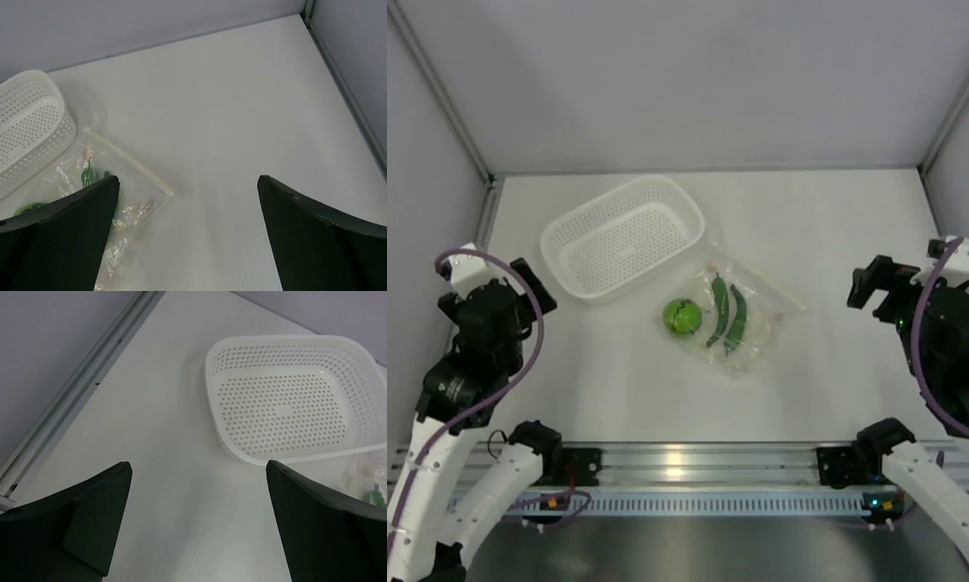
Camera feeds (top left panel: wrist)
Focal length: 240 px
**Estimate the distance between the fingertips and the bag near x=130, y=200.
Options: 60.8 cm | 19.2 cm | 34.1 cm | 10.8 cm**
34.1 cm

